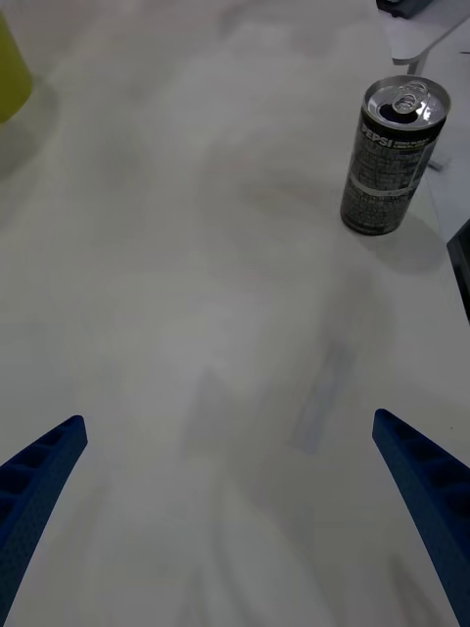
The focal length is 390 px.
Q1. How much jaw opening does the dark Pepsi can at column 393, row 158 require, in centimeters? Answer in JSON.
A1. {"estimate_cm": 5}

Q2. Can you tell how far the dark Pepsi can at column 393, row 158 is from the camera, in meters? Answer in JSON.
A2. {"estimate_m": 0.25}

